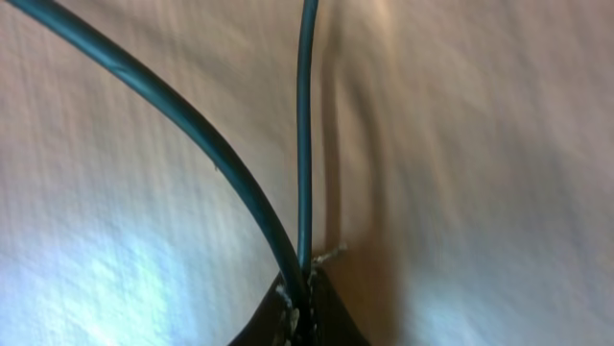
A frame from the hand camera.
How far from the camera would you say the spot at <301, 244> is?
=> Around 9.6 centimeters.
Tell me the distance between the camera and the spot at <66, 264>.
=> Around 10.3 centimeters.
Can you estimate how far the spot at <66, 264> is from the spot at <551, 61>?
=> Around 17.1 centimeters.
the depth at the spot at <434, 249>?
=> Around 9.7 centimeters.
Guess how far the spot at <35, 253> is from the lens.
=> Around 10.4 centimeters.
